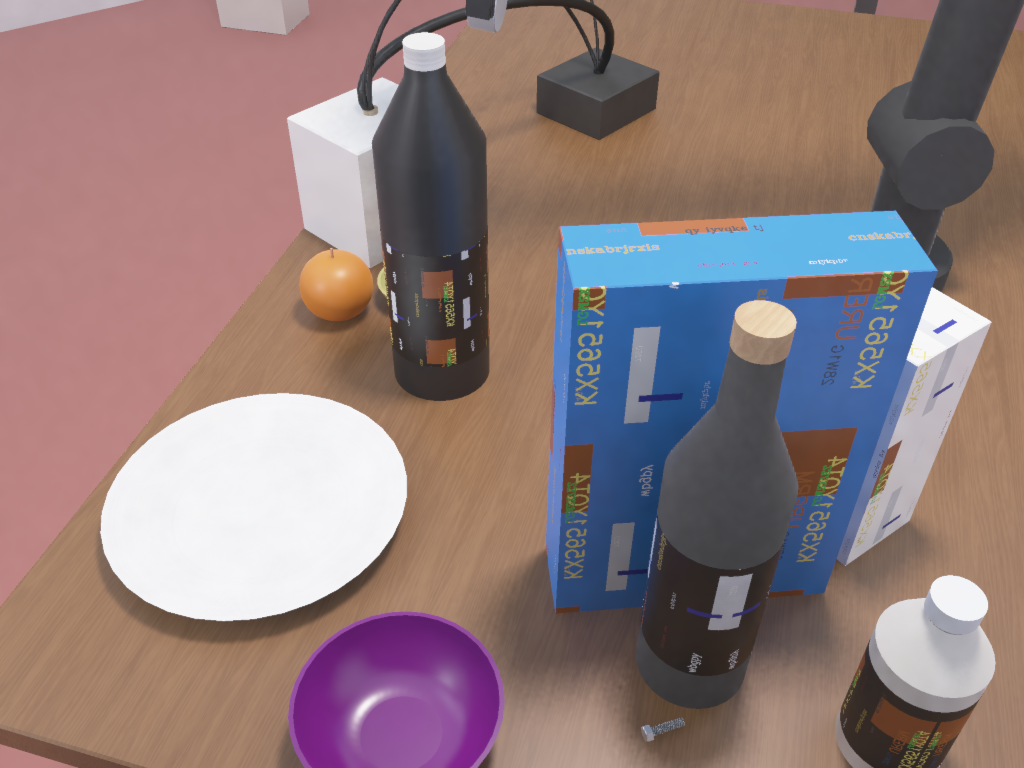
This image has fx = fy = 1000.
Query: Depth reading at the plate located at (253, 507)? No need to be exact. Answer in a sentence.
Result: I'd estimate 79 cm.
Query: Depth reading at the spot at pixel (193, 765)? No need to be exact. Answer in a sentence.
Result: I'd estimate 64 cm.
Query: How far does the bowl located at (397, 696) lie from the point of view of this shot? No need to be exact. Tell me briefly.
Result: 67 cm or so.
